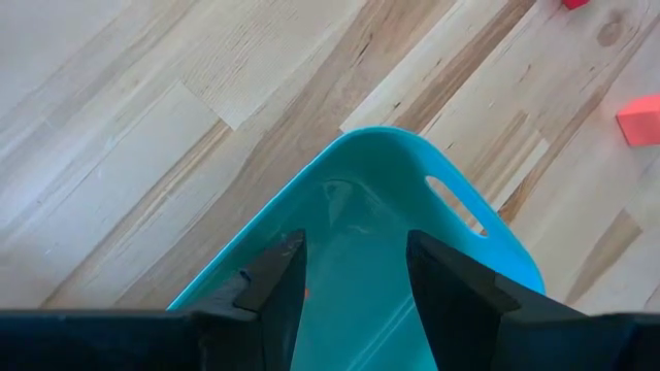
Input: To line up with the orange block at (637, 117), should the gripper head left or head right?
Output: right
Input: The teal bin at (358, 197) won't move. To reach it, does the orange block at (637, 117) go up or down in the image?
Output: down
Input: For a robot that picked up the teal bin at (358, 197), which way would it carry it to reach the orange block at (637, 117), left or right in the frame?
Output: right
